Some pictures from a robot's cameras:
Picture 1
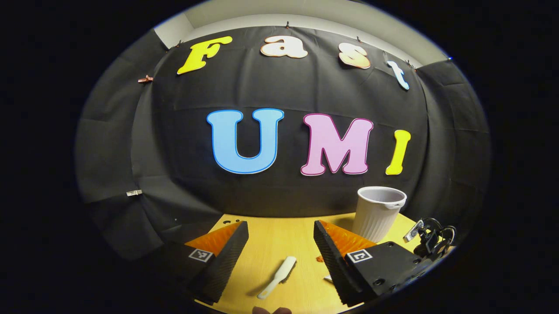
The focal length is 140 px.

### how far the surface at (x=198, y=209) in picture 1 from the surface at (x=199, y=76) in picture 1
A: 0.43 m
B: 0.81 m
B: 0.81 m

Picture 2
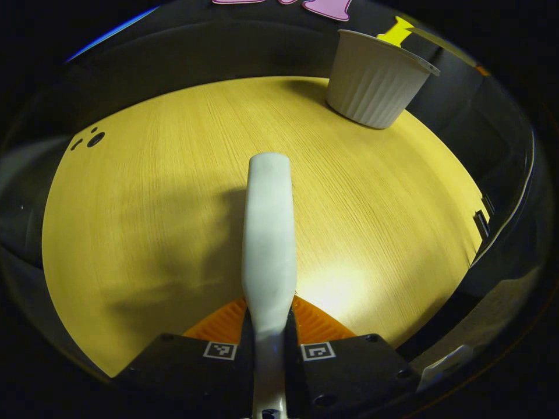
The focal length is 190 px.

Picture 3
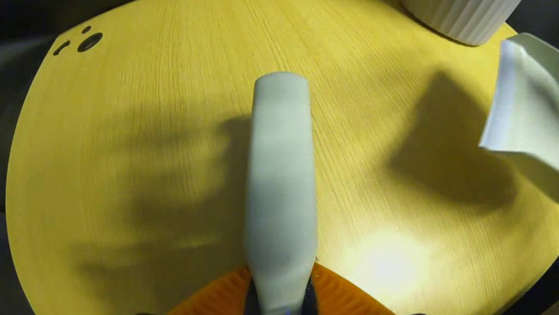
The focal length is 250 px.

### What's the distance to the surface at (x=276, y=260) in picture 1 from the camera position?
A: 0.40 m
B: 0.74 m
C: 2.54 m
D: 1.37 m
A: 0.40 m

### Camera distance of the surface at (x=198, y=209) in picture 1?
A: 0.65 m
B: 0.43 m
A: 0.65 m

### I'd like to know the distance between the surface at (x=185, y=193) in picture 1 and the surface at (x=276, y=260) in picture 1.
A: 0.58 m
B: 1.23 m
A: 0.58 m

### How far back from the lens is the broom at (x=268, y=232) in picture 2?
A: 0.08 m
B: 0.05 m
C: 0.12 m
C: 0.12 m

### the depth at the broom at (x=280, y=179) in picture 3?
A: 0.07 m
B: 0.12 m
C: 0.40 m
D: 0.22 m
B: 0.12 m

